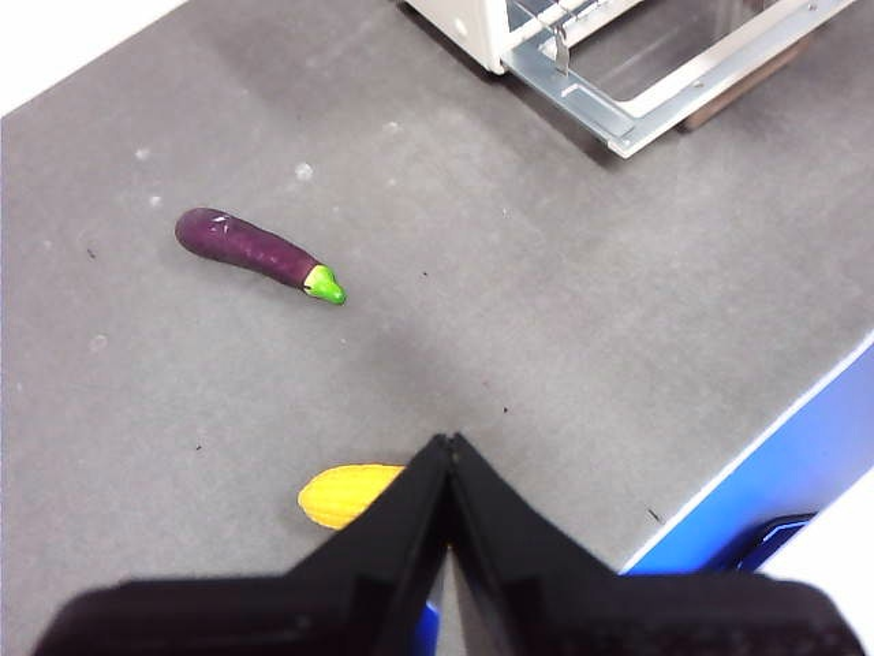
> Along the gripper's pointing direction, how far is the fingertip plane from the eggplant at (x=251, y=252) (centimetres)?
approx. 38.7 cm
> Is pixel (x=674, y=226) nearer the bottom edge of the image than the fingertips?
no
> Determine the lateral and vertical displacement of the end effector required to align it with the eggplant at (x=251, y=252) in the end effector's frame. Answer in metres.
0.159 m left, 0.046 m down
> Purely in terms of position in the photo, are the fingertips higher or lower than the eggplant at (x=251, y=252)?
lower
